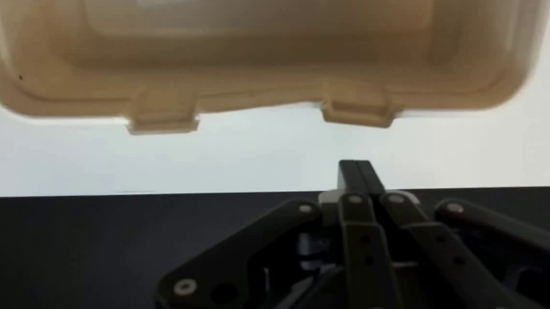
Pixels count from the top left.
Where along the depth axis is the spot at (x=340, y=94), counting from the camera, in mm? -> 152 mm, roughly.
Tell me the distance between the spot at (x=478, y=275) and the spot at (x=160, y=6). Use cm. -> Estimated: 16.9 cm.
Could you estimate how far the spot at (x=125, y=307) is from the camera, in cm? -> Close to 23.3 cm.
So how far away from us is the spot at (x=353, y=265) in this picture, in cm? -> The camera is 8.6 cm from the spot at (x=353, y=265).
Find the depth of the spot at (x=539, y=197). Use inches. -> Around 8.2 in.
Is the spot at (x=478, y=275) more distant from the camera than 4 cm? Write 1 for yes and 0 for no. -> 1
